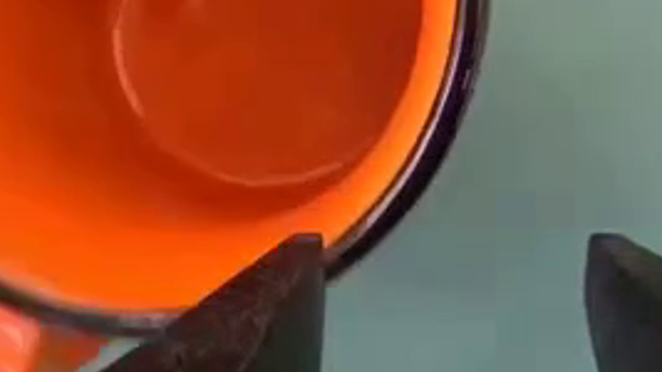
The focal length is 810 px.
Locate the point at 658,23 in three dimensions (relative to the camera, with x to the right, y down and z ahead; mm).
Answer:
(85, -42, 200)

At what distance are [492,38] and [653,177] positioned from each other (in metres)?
0.06

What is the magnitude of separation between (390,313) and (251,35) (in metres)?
0.09

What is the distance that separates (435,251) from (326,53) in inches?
2.70

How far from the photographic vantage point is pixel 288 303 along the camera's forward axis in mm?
85

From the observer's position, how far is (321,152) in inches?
7.08

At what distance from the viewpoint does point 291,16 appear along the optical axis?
178 millimetres

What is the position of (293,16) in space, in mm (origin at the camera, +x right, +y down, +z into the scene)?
(-8, -38, 178)

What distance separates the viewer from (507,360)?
217mm

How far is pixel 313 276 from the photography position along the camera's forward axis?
9.4 centimetres

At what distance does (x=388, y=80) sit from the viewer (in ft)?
0.58

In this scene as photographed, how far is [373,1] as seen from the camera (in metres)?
0.17

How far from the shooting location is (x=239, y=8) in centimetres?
17.9

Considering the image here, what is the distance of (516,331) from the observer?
216 mm

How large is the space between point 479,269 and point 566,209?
28 mm

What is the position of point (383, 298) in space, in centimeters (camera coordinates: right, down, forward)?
(1.5, 3.1, 22.2)

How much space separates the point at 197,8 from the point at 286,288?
10.9 centimetres
